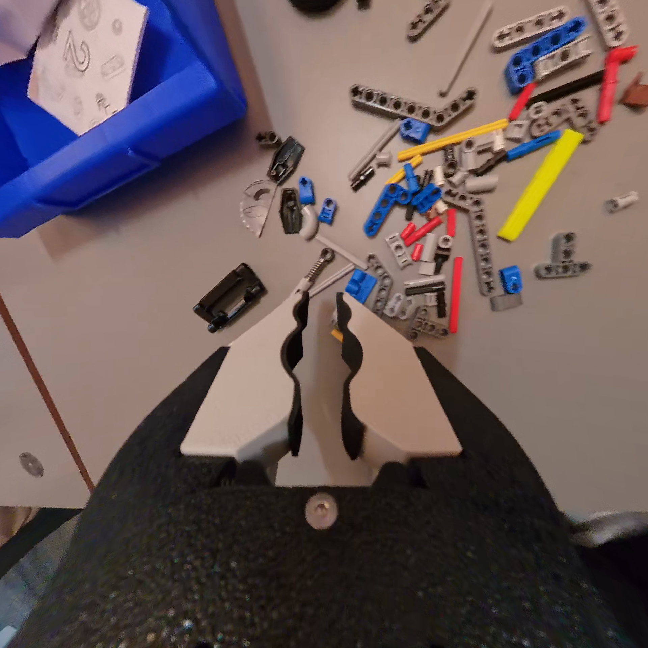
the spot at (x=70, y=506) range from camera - 12.8 inches
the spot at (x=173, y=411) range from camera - 2.9 inches
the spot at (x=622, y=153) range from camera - 5.4 inches
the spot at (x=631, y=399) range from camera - 6.5 inches
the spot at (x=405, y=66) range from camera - 5.8 inches
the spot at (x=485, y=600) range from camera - 1.6 inches
